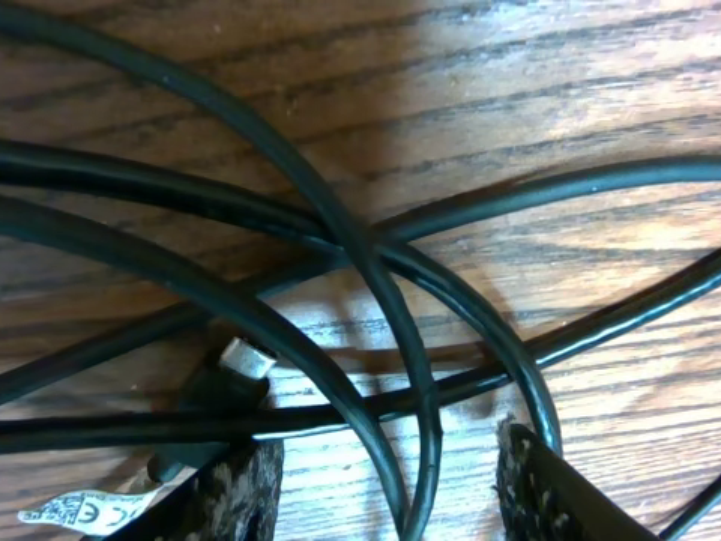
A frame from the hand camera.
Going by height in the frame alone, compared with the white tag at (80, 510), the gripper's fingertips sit higher.
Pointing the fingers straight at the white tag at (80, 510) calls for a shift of 6.0cm to the left and 1.1cm down.
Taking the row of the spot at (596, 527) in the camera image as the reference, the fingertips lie above it.
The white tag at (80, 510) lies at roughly 9.4cm from the camera.
